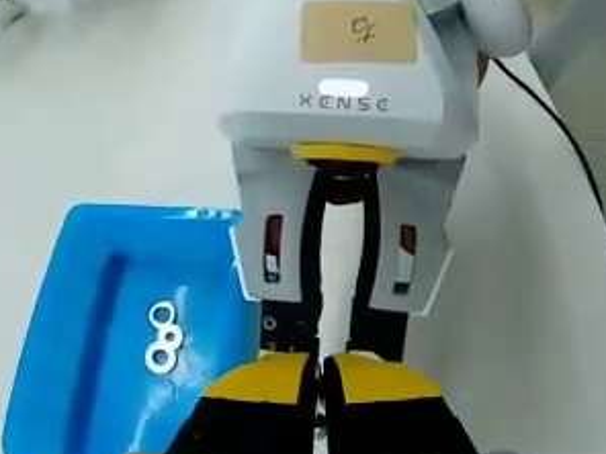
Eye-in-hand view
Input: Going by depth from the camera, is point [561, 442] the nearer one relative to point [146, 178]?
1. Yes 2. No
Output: 1.
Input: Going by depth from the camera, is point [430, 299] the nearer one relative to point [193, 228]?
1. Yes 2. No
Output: 1.
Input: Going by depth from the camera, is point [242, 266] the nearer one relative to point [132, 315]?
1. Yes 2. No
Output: 1.
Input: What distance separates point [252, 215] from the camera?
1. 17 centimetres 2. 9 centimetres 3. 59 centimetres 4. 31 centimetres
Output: 1.
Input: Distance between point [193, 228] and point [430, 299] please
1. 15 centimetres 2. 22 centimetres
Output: 1.
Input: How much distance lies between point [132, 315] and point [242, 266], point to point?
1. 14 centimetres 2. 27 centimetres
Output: 1.
